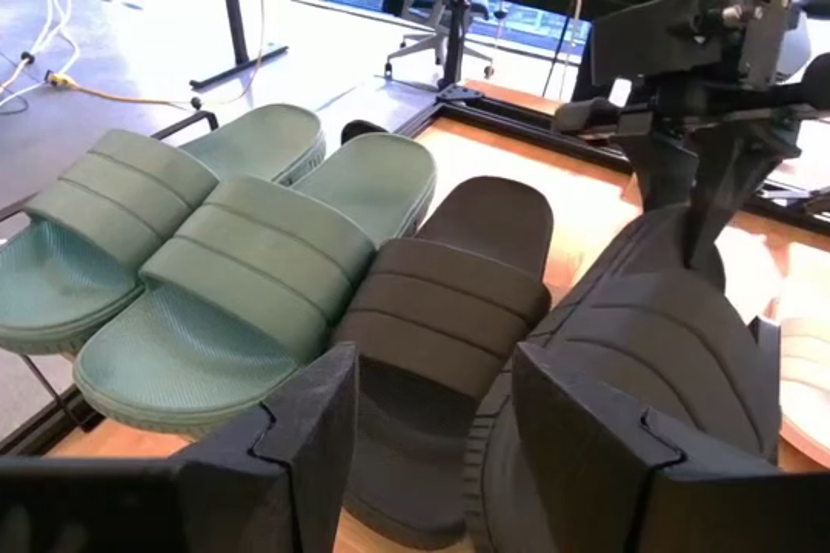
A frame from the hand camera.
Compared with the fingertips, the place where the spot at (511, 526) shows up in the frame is lower.
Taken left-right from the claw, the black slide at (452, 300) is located 1.4 cm right.
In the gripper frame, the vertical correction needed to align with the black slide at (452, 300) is 2.2 cm down.
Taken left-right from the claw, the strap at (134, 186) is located 13.4 cm left.
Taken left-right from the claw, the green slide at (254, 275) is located 7.1 cm left.
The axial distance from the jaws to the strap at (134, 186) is 14.0 cm.
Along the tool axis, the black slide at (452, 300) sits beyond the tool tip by 9.5 cm.
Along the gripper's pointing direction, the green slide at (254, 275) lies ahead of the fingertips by 10.7 cm.
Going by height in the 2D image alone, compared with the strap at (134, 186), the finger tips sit lower.
